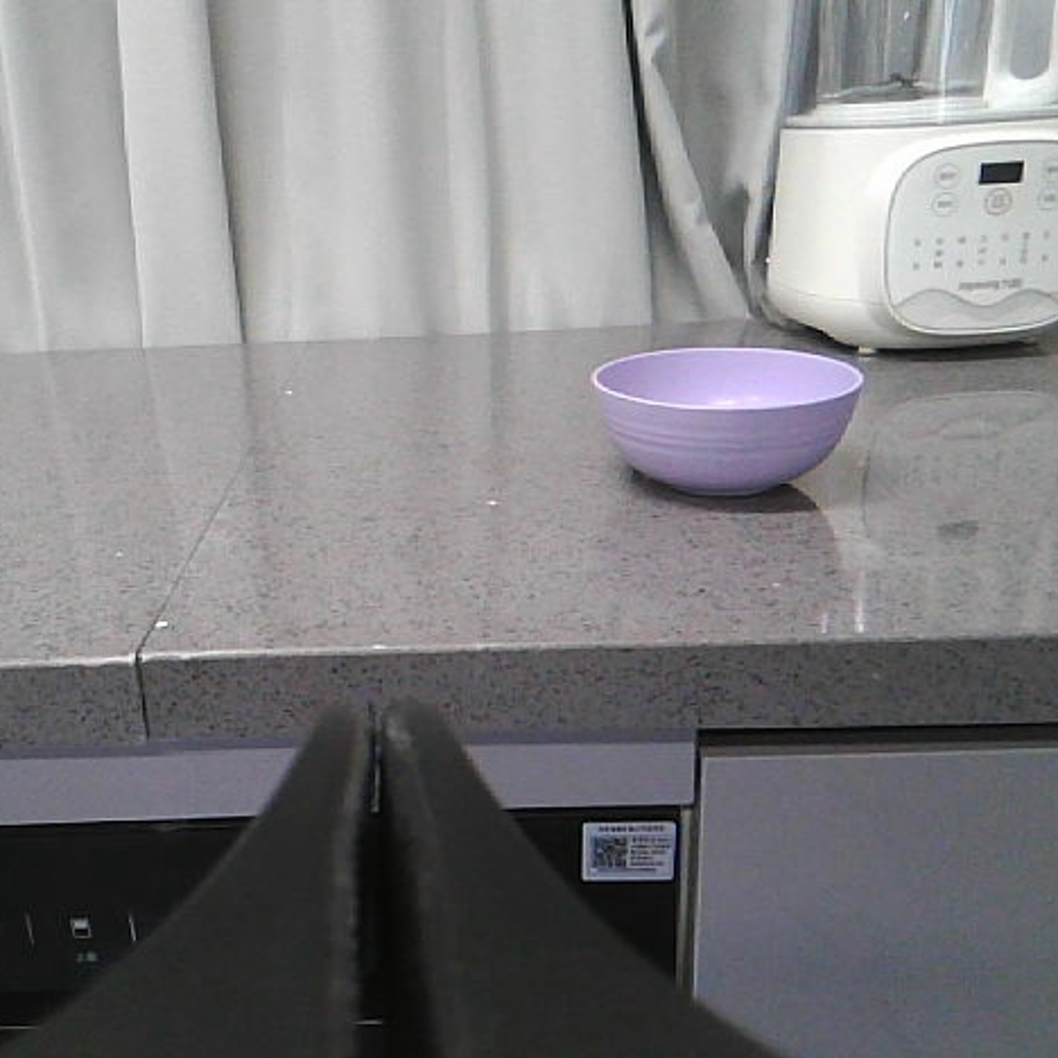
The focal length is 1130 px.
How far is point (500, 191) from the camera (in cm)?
103.1
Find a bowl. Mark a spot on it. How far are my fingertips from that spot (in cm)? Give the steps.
Where the fingertips would meet: pixel (383, 789), depth ≈ 12.0 cm
Bowl: pixel (710, 419), depth ≈ 53.9 cm
Forward = object depth − fingertip depth = 53.9 − 12.0 = 41.9 cm
Right of the fingertips ≈ 15.6 cm
Down from the fingertips ≈ -7.2 cm
Total distance = √(forward² + right² + down²) = √(41.9² + 15.6² + (-7.2)²) = 45.3 cm
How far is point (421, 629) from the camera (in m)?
0.464
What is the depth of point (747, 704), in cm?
45.1
